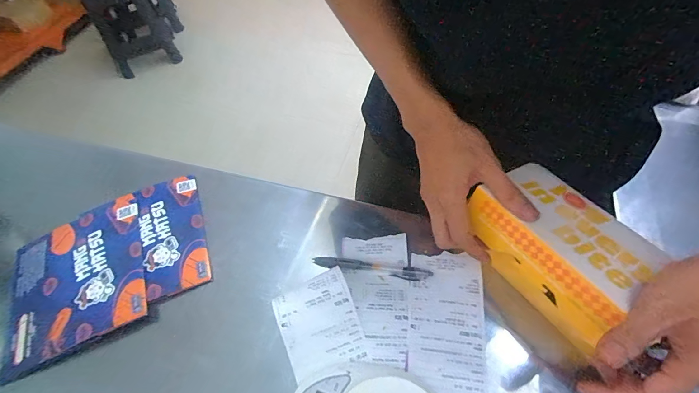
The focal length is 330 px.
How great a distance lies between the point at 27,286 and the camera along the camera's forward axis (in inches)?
16.05

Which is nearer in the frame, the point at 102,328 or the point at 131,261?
the point at 102,328

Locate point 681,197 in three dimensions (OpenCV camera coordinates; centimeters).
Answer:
(47.2, 0.1, 47.4)

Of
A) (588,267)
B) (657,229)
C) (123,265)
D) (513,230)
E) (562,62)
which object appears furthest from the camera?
(657,229)

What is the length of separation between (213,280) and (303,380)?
0.16 metres

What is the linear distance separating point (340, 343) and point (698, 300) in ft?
0.94

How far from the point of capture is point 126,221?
17.48 inches

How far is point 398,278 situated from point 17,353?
1.387ft

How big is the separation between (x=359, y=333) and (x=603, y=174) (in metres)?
0.32

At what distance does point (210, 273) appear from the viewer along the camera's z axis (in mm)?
409

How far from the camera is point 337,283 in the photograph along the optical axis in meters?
0.36

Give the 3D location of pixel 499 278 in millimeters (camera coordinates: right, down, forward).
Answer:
(185, 101, 411)

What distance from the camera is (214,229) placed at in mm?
441

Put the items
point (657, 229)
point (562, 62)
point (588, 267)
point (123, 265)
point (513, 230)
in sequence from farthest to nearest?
point (657, 229)
point (123, 265)
point (562, 62)
point (513, 230)
point (588, 267)

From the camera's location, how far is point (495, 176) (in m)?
0.32

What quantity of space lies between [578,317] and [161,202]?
0.50 meters

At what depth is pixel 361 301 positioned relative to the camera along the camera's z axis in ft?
1.22

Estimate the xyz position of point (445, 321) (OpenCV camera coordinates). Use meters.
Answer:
(0.102, 0.133, 0.355)

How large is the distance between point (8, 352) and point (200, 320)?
0.20 m

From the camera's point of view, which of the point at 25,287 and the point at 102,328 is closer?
the point at 102,328

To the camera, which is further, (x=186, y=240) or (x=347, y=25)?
(x=186, y=240)

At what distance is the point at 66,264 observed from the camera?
0.41 m

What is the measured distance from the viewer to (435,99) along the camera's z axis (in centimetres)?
34.3
